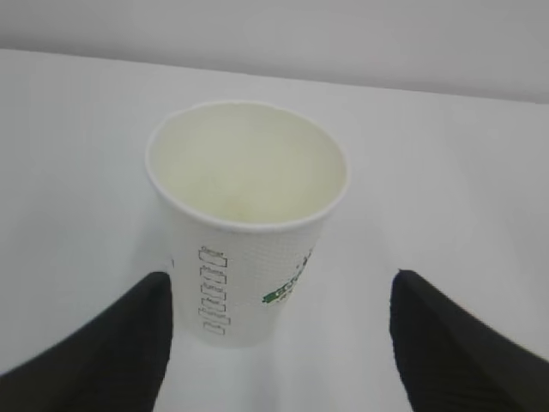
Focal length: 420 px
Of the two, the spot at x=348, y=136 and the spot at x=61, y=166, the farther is the spot at x=348, y=136.
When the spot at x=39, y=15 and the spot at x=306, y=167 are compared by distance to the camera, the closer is the spot at x=306, y=167.
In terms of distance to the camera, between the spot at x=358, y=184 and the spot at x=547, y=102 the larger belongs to the spot at x=547, y=102.
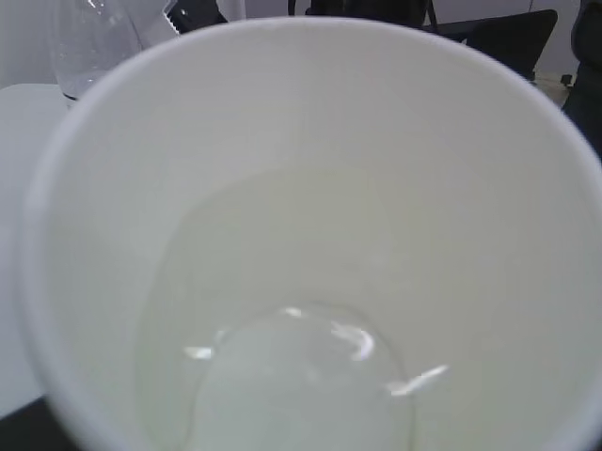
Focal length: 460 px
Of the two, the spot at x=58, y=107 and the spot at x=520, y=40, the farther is the spot at x=520, y=40.
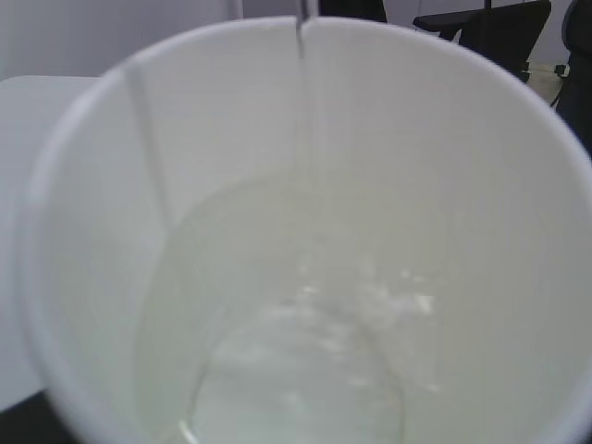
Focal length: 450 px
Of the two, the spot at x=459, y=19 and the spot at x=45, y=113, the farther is the spot at x=459, y=19.
